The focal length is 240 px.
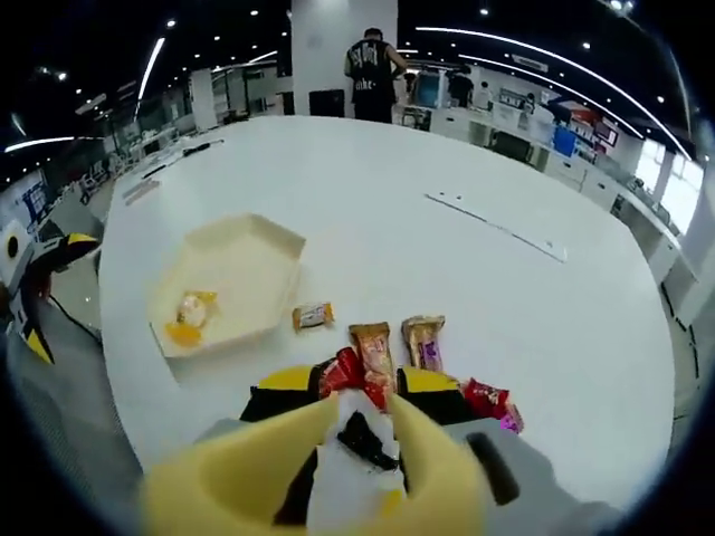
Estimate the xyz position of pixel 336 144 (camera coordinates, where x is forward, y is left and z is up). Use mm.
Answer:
(648, 50, 384)

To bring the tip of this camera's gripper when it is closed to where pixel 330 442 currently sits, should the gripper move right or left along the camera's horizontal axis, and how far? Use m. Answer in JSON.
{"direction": "left", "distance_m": 0.029}

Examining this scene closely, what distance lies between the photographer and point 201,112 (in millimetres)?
3897

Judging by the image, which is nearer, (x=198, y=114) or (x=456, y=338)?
(x=456, y=338)

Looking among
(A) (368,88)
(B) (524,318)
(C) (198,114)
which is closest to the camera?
(B) (524,318)

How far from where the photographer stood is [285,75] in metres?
2.410

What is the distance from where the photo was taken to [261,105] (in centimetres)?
445.6

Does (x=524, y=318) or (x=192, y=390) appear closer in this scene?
(x=192, y=390)

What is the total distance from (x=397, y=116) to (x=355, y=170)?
9.365 feet

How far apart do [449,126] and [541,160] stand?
3.448 feet

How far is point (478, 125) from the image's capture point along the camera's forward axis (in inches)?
71.21

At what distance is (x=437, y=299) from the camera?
0.795ft

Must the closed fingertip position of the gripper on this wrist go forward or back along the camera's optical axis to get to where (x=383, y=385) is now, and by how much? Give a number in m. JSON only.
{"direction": "forward", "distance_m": 0.038}

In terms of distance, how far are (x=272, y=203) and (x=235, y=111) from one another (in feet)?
21.102

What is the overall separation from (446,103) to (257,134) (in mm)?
1931

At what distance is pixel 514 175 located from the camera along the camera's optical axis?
21.58 inches

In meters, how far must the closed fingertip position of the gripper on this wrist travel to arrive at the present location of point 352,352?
0.070

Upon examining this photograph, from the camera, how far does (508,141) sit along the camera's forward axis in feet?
6.974

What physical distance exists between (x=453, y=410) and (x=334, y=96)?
2895 millimetres

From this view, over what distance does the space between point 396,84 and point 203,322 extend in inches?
105.50

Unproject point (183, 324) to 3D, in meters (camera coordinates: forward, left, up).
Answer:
(0.184, 0.166, -0.053)

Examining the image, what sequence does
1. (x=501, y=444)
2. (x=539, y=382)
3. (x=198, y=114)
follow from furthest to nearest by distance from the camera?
(x=198, y=114) → (x=539, y=382) → (x=501, y=444)

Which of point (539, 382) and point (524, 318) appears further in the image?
point (524, 318)

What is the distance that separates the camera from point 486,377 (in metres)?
0.176

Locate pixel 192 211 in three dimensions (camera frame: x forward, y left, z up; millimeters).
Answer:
(390, 326, 120)

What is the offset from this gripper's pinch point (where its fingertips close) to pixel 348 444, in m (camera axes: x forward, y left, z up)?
(0.011, 0.015, -0.072)

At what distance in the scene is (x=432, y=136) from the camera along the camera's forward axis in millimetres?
789
